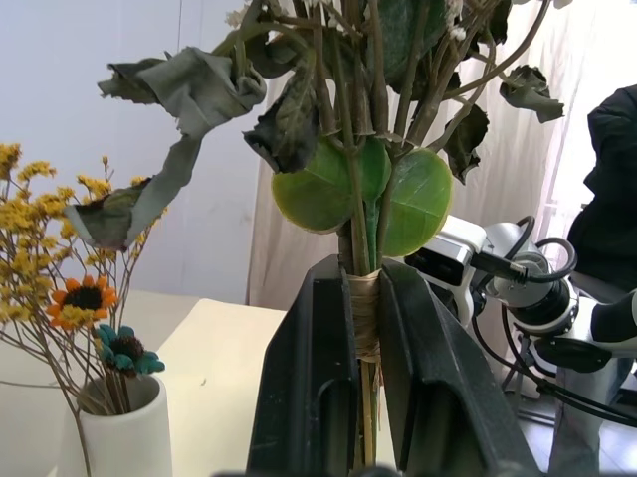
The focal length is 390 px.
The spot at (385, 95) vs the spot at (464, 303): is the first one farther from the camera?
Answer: no
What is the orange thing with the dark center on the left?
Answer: A flower
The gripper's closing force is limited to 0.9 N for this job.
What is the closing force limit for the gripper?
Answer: The closing force limit is 0.9 N.
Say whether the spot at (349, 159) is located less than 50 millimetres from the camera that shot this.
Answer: no
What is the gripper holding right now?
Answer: A bouquet by its tied stems
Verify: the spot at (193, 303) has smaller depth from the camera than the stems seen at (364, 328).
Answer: no
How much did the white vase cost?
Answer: I can't tell the vase's price from a photo.
